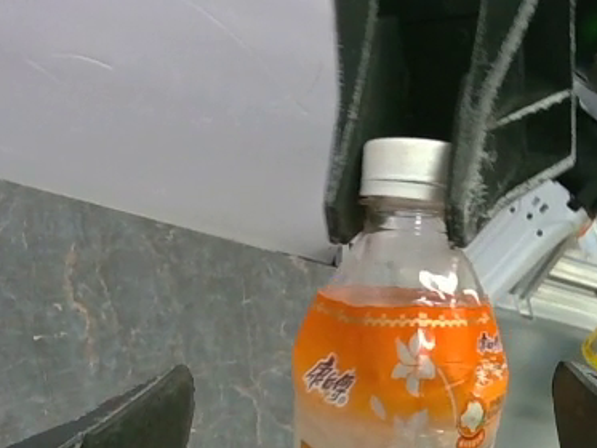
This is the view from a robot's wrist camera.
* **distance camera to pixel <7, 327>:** 665 millimeters
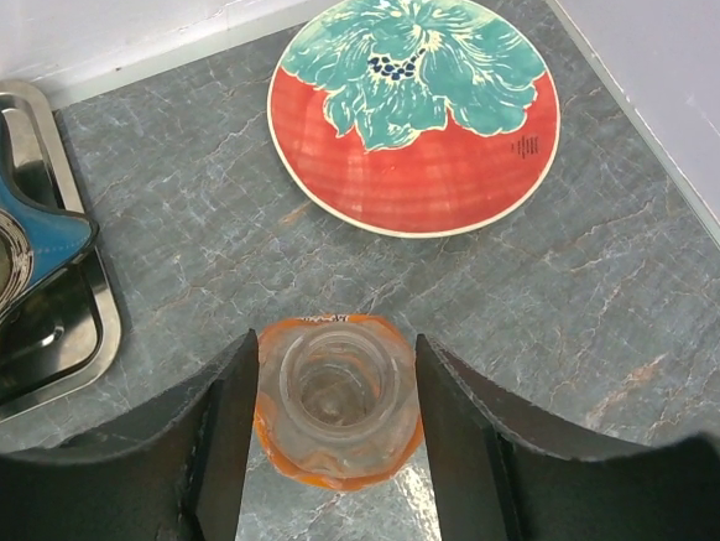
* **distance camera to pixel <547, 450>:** 66 millimeters
